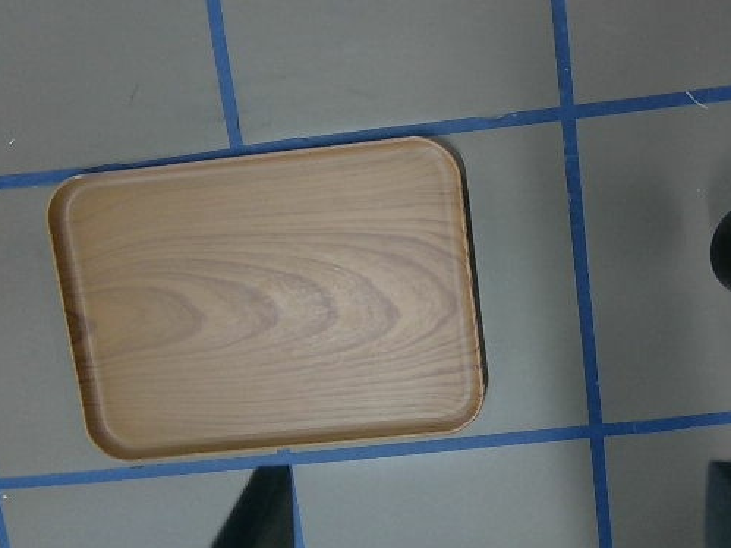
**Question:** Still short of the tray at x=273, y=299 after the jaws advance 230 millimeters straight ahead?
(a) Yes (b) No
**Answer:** a

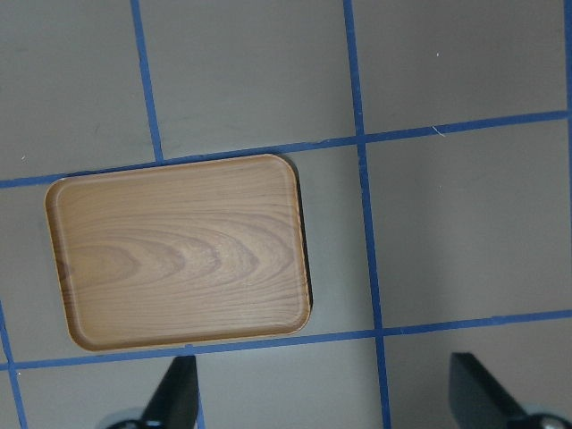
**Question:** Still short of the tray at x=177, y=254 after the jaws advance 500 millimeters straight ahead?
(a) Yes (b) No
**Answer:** b

